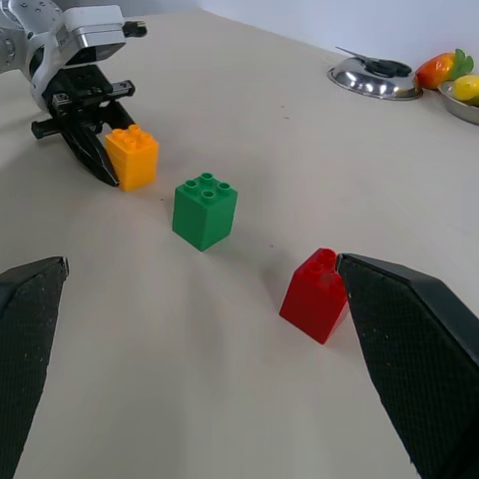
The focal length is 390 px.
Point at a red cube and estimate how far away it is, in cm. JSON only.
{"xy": [314, 306], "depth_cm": 21.2}
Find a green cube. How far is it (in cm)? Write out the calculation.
Location: (204, 200)
Edges: (197, 247), (210, 173)
Size in the image = sqrt((210 - 197)^2 + (247 - 173)^2) = 75 px
Actual size: about 5.2 cm
Depth = focal length * actual size / size in the image = 390 * 5.2 / 75 = 27.0 cm
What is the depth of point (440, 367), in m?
0.06
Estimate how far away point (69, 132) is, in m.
0.33
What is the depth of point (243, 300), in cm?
24.5
